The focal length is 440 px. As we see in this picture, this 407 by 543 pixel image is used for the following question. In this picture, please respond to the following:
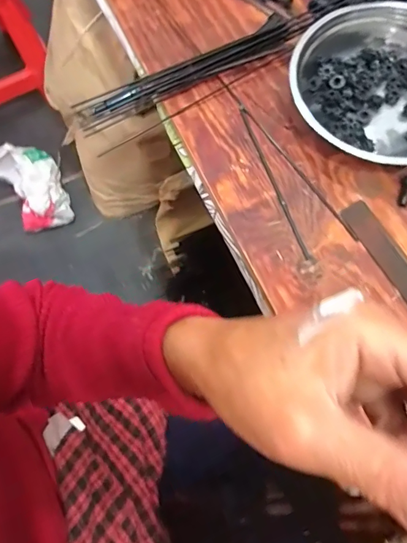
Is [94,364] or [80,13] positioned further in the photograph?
[80,13]

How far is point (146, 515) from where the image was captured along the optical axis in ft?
1.619

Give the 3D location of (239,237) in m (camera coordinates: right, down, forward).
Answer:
(0.040, -0.043, 0.519)

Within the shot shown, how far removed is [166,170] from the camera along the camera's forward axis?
109.9cm

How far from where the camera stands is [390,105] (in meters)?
0.556

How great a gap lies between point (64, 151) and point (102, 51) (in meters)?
0.540

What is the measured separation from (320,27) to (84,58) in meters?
0.624

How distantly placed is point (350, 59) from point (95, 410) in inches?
21.71

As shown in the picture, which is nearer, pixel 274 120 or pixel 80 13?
pixel 274 120

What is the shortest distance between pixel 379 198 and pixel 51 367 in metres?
0.412

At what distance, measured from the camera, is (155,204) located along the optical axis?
128.5cm

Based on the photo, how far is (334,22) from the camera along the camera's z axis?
53.3cm

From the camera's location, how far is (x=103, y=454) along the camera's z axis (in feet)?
1.723

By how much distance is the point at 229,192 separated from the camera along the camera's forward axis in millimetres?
523

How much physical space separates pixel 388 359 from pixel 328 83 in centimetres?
47.6

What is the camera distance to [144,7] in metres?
0.615

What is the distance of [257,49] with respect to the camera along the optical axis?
0.574m

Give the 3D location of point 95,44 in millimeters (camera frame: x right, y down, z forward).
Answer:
(-241, -508, 894)

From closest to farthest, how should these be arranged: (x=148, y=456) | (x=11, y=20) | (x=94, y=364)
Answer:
(x=94, y=364) < (x=148, y=456) < (x=11, y=20)

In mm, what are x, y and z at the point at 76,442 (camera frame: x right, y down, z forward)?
(-144, 184, 510)

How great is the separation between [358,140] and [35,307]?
42.7cm

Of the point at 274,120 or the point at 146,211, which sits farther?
the point at 146,211

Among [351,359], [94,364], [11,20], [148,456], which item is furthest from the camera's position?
[11,20]
